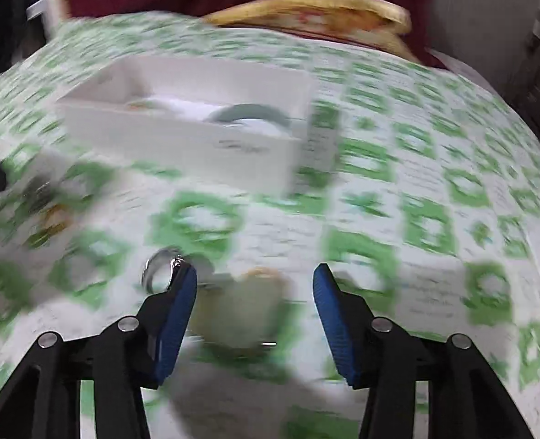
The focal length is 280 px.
the pale pendant at (x=242, y=313) z distance from camera (metres) = 0.125
depth of the surface at (x=288, y=101) (metres) = 0.212
the pale pendant at (x=242, y=313) / the surface at (x=97, y=24) distance (metres) = 0.610
real distance the surface at (x=85, y=89) to the surface at (x=288, y=101) (metres) = 0.173
line length the surface at (x=25, y=119) to the surface at (x=75, y=145) (metres) = 0.118
estimated 3D distance, the surface at (x=248, y=408) to the surface at (x=59, y=177) (metres) = 0.197
the surface at (x=85, y=89) range from camera (metres) = 0.180
depth at the surface at (x=97, y=24) (metres) = 0.388
